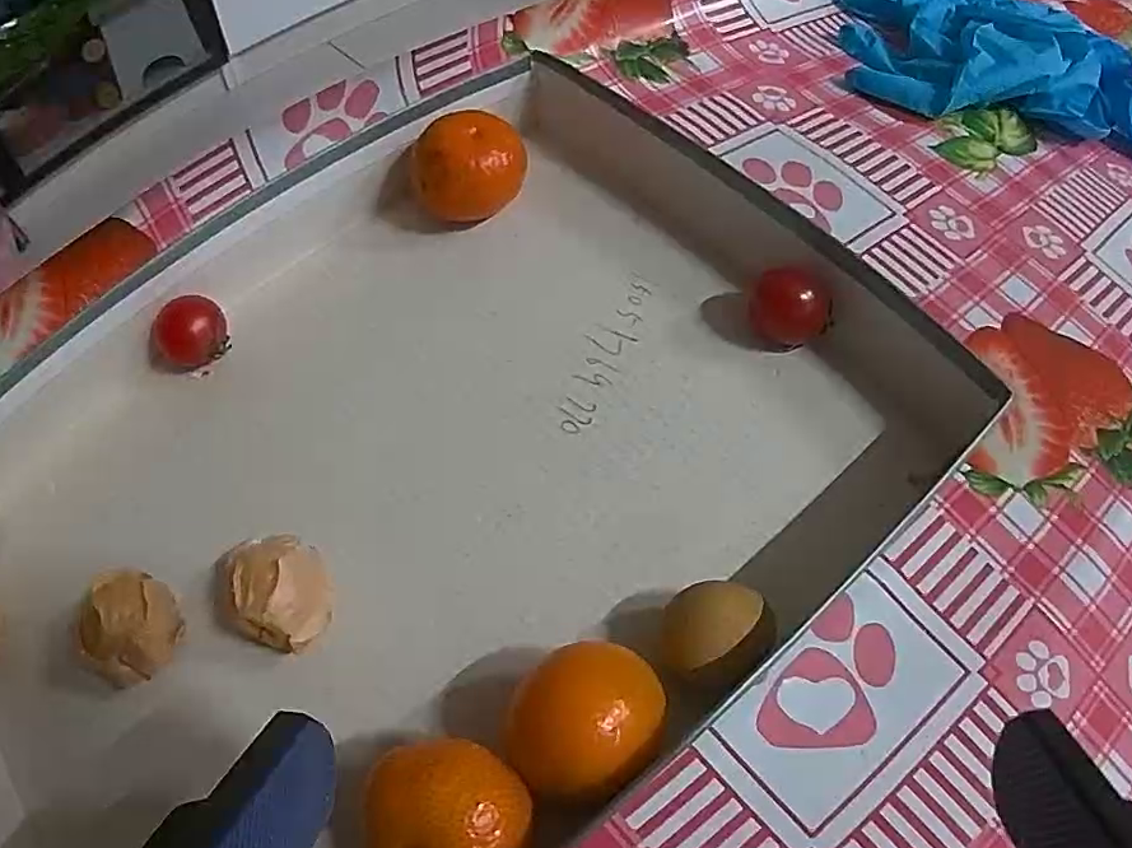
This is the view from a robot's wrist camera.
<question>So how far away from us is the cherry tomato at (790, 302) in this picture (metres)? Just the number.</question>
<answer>0.221</answer>
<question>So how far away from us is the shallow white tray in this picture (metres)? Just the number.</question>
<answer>0.218</answer>
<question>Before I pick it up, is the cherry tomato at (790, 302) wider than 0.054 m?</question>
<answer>no</answer>
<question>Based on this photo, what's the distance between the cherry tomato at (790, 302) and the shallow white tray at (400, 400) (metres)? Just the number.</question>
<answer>0.117</answer>
